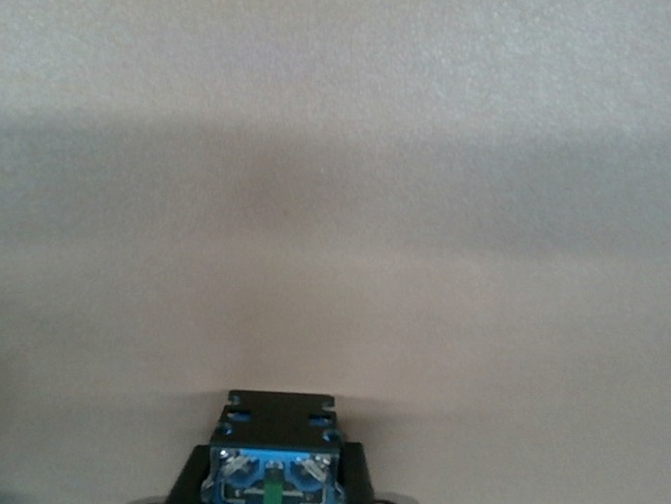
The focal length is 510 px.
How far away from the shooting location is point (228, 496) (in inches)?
4.96

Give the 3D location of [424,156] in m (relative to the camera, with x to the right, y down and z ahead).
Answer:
(0.023, -0.024, 0.133)

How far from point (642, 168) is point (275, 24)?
103 millimetres

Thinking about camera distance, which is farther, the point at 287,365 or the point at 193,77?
the point at 287,365

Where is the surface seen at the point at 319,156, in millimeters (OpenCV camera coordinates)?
(-4, -24, 131)

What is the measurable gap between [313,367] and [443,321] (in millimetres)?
40

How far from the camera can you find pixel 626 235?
0.471ft

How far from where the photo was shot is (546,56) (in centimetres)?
13.0

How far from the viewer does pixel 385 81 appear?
0.420ft

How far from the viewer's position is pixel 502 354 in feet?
0.49

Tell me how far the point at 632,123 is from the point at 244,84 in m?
0.10

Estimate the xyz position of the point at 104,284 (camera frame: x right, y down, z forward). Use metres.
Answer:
(-0.063, 0.009, 0.135)

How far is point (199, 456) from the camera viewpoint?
0.474 feet

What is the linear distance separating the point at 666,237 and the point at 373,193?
0.08 meters

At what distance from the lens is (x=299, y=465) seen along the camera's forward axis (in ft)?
0.41

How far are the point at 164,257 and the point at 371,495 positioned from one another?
82 mm

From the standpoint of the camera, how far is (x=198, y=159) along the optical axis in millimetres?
129

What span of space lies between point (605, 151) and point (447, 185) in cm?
4.2

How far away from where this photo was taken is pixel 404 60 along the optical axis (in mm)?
127
